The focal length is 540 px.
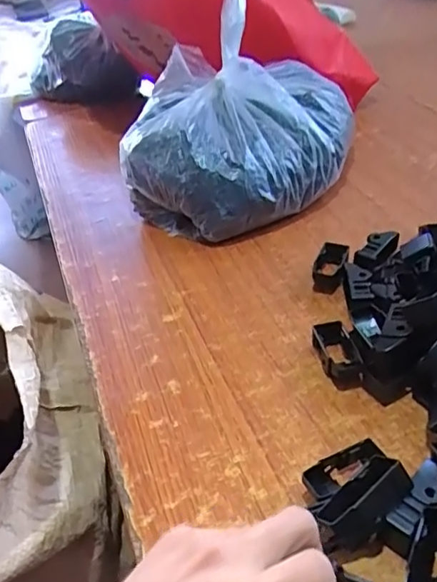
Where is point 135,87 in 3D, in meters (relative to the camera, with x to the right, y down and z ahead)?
(-0.120, -0.292, 0.792)

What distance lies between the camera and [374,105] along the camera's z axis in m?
0.72

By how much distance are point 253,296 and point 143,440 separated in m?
0.16

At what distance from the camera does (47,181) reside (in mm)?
630

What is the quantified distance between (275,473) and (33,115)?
25.54 inches

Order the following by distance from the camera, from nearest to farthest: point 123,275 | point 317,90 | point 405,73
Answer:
point 123,275
point 317,90
point 405,73

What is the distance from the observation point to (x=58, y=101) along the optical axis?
2.682ft

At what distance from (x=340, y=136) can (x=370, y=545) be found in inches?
15.40

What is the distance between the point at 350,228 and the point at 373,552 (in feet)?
1.00

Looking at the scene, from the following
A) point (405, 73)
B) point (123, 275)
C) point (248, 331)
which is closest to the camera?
point (248, 331)

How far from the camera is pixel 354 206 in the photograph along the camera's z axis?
1.773ft

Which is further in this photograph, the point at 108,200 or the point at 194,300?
the point at 108,200

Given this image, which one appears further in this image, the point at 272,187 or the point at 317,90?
the point at 317,90

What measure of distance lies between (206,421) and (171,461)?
0.04 m

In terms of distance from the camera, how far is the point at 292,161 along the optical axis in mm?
502

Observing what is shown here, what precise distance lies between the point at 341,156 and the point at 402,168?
0.09m

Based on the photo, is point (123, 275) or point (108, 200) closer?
point (123, 275)

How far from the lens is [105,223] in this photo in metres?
0.54

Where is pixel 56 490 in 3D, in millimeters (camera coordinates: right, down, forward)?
(-114, 141, 373)

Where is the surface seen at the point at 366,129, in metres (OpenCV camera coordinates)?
(0.180, -0.196, 0.669)

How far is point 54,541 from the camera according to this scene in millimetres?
345

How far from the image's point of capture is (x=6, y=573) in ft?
1.01

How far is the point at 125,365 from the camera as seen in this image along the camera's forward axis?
1.298 ft
